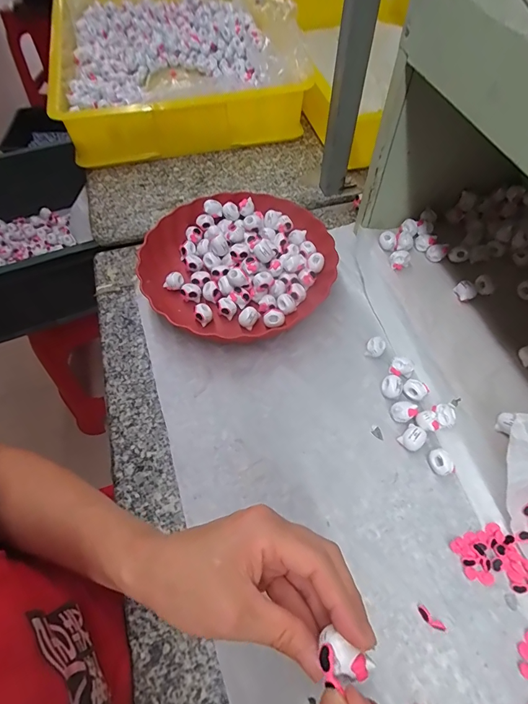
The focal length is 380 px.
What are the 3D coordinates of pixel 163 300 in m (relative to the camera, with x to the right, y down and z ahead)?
(-0.125, -0.064, 0.473)

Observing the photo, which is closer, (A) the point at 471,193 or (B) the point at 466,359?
(B) the point at 466,359

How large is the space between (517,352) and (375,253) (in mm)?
211

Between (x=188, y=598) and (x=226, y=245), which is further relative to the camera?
(x=226, y=245)

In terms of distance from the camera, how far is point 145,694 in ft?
0.97

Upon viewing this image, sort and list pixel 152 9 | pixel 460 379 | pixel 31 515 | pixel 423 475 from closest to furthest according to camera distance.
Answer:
pixel 31 515
pixel 423 475
pixel 460 379
pixel 152 9

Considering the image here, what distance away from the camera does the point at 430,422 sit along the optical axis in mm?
388

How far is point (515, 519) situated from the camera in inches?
13.55

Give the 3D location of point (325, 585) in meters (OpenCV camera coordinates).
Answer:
(0.031, 0.120, 0.194)

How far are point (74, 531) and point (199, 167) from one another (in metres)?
0.58

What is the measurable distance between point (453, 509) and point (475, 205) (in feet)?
1.35

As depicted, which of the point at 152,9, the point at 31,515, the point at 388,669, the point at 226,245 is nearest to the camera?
the point at 31,515

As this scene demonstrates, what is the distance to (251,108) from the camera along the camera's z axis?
61.5 cm

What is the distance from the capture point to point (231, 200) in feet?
1.77

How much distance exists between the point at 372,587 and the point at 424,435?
0.15m

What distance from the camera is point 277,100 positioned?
2.019ft

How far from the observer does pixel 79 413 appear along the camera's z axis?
3.496ft

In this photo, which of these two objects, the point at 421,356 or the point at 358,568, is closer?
the point at 358,568

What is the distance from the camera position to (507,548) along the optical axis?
34.2cm

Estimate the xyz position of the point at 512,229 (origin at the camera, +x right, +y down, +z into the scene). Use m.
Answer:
(0.324, -0.160, 0.493)

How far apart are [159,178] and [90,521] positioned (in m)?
0.55

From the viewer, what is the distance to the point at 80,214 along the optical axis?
2.812 feet

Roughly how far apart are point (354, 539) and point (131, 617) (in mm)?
205
